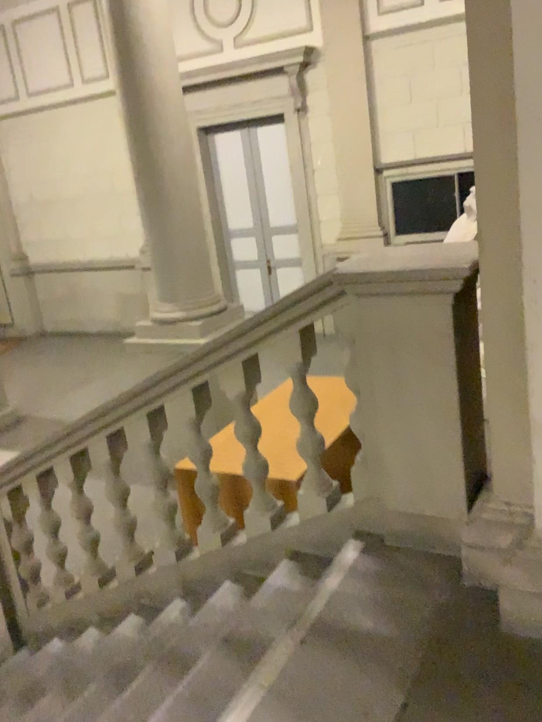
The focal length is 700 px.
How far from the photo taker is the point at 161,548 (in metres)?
3.58

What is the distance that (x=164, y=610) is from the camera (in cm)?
322

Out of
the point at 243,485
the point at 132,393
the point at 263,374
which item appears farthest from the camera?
the point at 243,485

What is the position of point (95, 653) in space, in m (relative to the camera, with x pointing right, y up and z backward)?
(-0.78, -1.30, -3.15)

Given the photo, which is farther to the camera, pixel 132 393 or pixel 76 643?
pixel 76 643

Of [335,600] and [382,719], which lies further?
[335,600]

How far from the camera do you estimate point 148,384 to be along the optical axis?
9.83 feet

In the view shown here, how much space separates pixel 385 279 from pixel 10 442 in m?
2.96

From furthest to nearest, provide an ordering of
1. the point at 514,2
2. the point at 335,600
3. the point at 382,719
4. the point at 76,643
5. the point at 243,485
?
1. the point at 243,485
2. the point at 76,643
3. the point at 335,600
4. the point at 382,719
5. the point at 514,2

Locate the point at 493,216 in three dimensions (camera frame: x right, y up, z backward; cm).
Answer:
(62, 40, -193)

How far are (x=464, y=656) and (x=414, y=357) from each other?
35.2 inches

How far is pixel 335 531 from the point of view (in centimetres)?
273

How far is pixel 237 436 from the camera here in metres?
2.86

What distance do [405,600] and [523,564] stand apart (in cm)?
41

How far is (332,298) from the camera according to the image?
7.89ft

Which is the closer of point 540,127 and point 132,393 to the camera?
point 540,127

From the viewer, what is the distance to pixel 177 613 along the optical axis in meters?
3.10

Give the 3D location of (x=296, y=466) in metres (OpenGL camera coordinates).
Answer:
(0.14, -0.58, -3.88)

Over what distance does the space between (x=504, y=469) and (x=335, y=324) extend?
0.73m

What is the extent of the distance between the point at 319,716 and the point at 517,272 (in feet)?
4.17

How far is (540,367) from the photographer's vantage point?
6.00 feet

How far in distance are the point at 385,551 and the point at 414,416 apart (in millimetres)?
543

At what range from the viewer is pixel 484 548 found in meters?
2.20
